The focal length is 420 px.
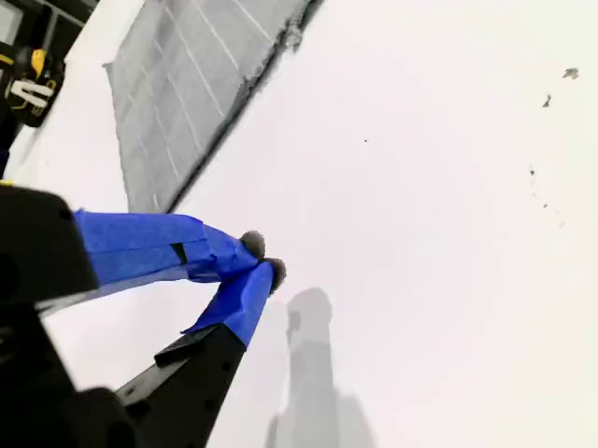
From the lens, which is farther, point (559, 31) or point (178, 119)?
point (178, 119)

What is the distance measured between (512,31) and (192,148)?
0.595 ft

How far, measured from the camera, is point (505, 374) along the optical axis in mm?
102

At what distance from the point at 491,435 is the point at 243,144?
0.168 metres

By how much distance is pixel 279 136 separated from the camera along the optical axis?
0.650 feet

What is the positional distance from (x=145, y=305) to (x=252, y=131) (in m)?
0.117

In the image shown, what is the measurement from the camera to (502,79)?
12.4 centimetres

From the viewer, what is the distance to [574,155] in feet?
0.344

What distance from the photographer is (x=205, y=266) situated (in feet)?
0.355

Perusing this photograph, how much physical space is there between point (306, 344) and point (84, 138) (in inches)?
15.74

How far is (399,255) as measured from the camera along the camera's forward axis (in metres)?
0.133

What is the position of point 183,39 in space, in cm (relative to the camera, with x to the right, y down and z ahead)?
(-8.7, -13.5, 31.1)

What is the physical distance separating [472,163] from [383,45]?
0.069 meters

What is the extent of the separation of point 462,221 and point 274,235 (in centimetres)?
8.3

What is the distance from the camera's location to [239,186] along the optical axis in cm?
21.1

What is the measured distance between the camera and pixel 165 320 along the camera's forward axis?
22.2 cm

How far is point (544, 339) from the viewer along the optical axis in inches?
3.88

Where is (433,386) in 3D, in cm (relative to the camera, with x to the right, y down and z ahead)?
(3.5, 4.4, 11.4)

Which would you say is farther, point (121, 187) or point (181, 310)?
point (121, 187)

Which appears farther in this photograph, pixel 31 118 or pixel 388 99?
pixel 31 118

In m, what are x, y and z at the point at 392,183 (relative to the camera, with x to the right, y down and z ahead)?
(0.031, -0.014, 0.143)

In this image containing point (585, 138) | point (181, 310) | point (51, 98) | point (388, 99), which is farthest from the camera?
point (51, 98)

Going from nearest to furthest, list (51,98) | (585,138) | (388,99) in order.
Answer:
1. (585,138)
2. (388,99)
3. (51,98)
